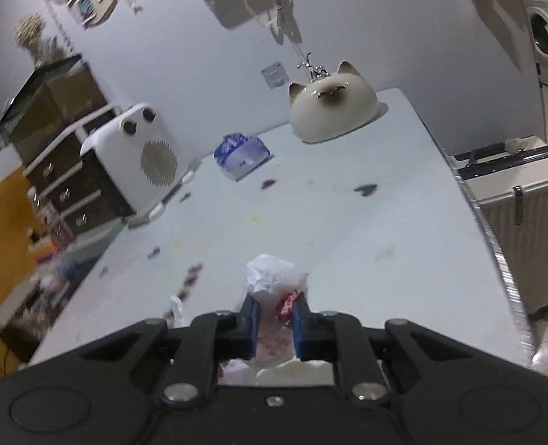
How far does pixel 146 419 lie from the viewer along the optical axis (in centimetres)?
4.6

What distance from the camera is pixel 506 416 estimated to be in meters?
0.039

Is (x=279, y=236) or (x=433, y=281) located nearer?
(x=433, y=281)

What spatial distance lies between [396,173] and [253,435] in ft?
1.267

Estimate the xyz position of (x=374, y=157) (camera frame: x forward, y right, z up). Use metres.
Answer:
(0.444, 0.146, 0.094)

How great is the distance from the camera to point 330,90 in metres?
0.528

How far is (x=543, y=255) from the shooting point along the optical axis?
1.912ft

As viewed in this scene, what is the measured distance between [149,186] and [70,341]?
375mm

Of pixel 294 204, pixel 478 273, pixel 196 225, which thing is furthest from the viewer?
pixel 196 225

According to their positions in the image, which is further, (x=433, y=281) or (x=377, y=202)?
(x=377, y=202)

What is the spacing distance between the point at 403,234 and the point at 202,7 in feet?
2.300

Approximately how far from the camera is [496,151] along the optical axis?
0.621 m

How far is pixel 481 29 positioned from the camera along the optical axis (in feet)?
1.712

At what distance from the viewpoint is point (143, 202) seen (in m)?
0.654

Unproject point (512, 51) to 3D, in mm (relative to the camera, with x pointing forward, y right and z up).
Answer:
(526, 569, 408)

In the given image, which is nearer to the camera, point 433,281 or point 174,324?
point 433,281

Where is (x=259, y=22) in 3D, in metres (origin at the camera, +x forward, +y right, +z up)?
(0.643, -0.034, 0.466)

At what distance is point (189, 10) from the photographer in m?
0.647

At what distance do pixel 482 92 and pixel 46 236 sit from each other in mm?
1409

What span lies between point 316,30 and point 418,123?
0.351m

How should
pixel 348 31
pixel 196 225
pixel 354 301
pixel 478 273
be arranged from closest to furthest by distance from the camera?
1. pixel 478 273
2. pixel 354 301
3. pixel 196 225
4. pixel 348 31

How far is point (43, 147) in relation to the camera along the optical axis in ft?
2.394

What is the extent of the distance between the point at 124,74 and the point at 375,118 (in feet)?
2.280
